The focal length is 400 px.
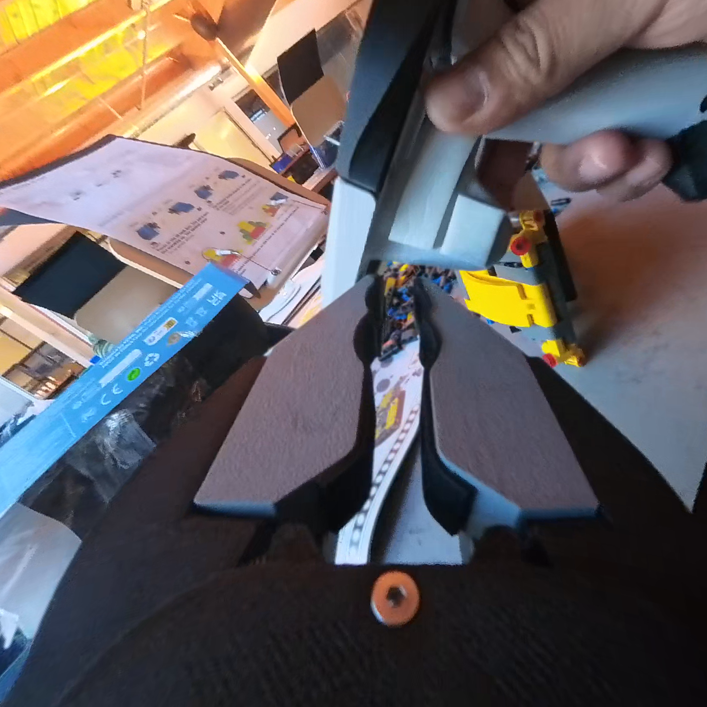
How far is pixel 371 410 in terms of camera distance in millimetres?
83

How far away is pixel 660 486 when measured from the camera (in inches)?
2.51

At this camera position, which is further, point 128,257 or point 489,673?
point 128,257

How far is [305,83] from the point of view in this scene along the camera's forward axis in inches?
76.05

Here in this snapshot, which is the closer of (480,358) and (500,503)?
(500,503)

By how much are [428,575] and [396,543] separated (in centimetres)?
17.7

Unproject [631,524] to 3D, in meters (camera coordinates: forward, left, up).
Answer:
(0.060, -0.043, -0.026)

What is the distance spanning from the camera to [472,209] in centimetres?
12.1

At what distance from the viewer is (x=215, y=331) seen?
1.296ft

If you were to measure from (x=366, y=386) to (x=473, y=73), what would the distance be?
9.1cm

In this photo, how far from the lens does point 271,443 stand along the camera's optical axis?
0.258 feet

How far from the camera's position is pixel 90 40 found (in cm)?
465.2

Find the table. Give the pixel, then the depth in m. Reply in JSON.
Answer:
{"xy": [647, 331], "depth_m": 0.184}

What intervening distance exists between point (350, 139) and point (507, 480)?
3.90 inches

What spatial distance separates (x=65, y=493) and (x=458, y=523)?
0.320m

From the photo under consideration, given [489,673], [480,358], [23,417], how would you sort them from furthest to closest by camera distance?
[23,417], [480,358], [489,673]

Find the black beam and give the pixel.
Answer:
(387, 323)

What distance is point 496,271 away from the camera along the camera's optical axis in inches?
7.87

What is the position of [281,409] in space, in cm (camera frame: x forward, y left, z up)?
(8.5, 1.4, -1.1)
